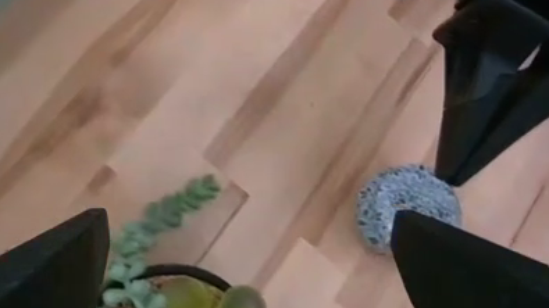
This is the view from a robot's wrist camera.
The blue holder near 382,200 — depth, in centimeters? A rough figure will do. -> 30
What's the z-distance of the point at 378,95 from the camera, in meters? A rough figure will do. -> 0.36
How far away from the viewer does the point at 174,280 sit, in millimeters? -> 226
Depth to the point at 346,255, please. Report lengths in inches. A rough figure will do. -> 13
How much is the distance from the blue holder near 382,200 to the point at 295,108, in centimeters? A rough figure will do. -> 9
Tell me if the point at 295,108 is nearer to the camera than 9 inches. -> No
